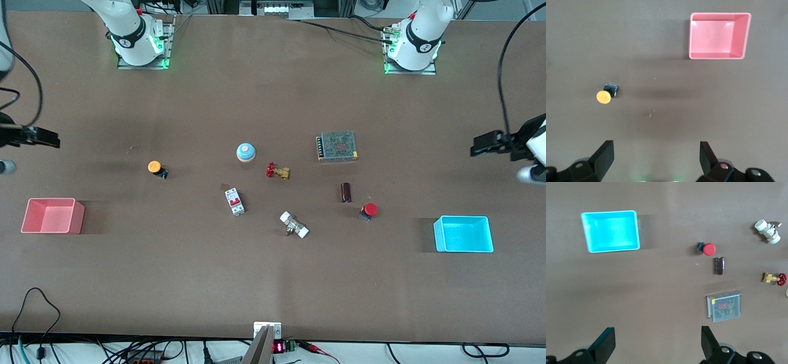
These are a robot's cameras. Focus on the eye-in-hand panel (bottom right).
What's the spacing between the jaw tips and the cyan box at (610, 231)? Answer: 16.0 in
